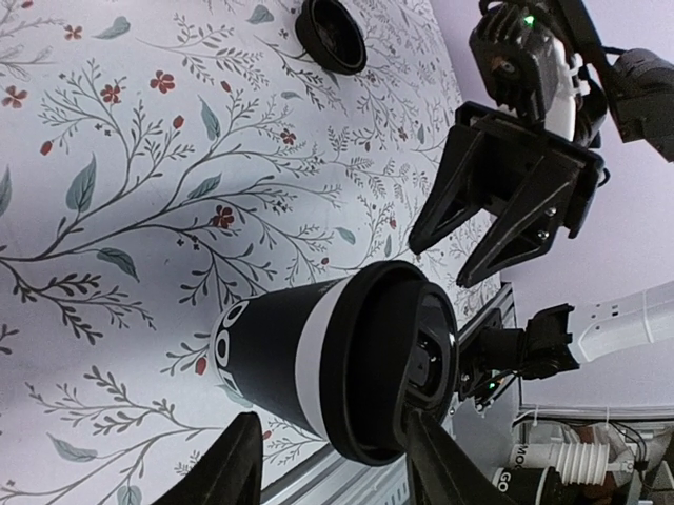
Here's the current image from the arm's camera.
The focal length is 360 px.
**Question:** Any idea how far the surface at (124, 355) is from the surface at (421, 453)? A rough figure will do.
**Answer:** 0.15m

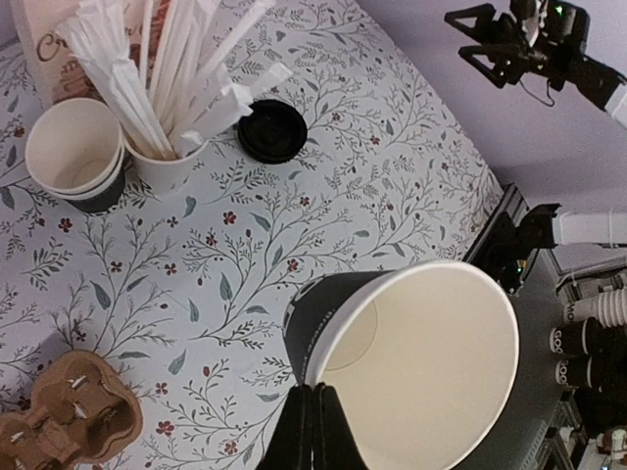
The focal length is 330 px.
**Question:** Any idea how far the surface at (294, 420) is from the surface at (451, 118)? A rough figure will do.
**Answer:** 0.71m

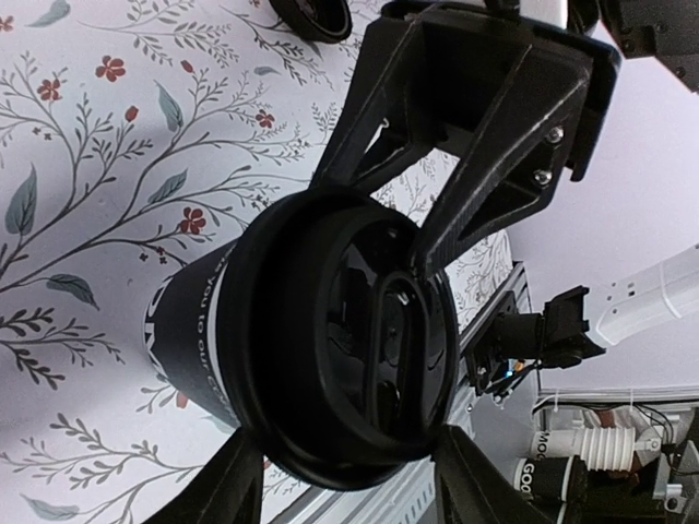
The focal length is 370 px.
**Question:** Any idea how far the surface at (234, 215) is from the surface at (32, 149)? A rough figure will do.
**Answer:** 0.12m

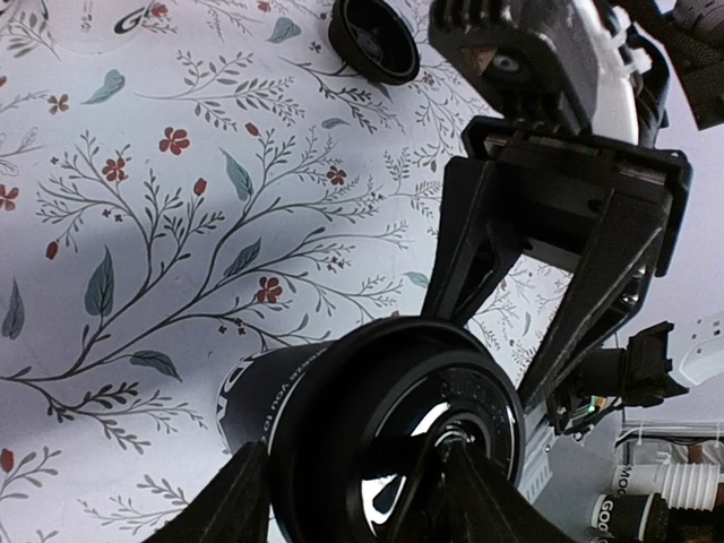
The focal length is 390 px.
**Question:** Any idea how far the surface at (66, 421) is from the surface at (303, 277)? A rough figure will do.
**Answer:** 0.15m

